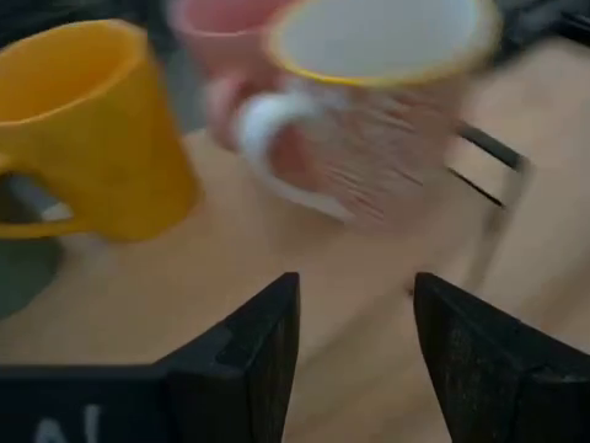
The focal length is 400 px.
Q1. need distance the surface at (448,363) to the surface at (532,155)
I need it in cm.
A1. Roughly 41.1 cm.

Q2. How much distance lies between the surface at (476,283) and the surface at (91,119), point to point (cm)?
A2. Roughly 30.9 cm.

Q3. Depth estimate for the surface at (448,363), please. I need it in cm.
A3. Roughly 8.3 cm.

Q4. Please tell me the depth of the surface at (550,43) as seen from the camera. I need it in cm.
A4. Roughly 52.4 cm.

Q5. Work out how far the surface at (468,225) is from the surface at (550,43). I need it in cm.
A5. Roughly 48.2 cm.

